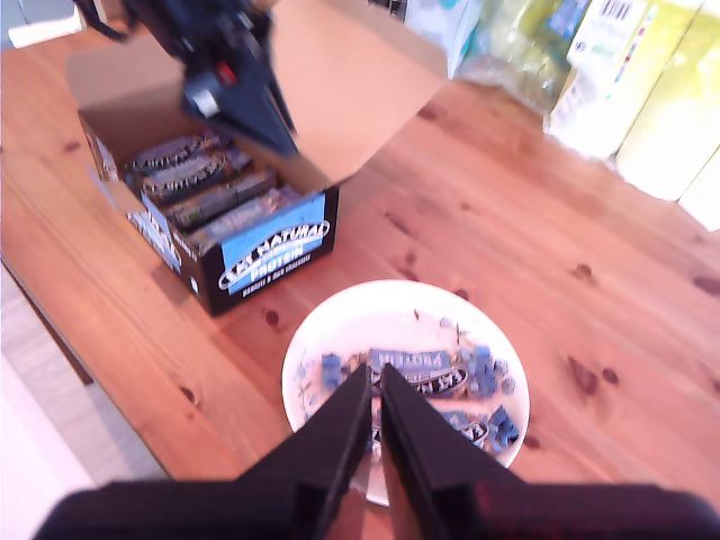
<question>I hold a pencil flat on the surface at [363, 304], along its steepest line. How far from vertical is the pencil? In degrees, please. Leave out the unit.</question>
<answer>46</answer>
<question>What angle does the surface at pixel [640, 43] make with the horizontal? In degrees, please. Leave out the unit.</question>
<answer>81</answer>
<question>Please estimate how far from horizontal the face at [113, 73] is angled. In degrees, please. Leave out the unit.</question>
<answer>52</answer>
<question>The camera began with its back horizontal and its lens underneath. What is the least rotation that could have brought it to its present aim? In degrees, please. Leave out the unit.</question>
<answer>41</answer>
